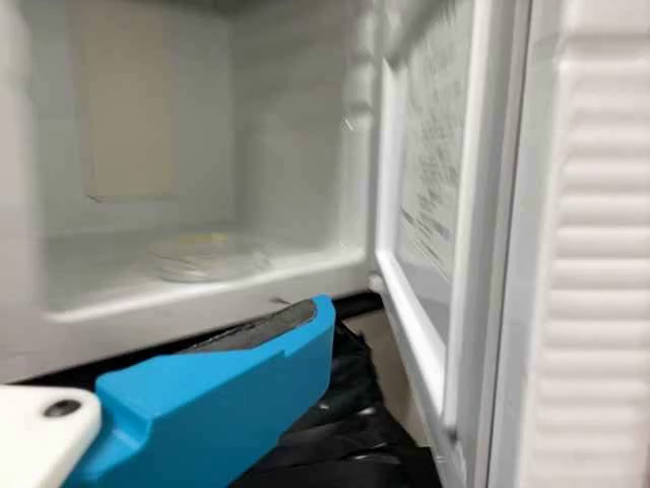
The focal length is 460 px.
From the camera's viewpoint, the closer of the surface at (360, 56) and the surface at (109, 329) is the surface at (109, 329).
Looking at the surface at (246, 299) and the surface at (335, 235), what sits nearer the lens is the surface at (246, 299).
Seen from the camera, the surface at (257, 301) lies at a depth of 36.1 centimeters.
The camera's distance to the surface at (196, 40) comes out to 53.4 centimeters.
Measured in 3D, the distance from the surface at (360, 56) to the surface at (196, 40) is 21.7 centimeters.
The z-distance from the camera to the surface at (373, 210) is 43.5 centimeters.
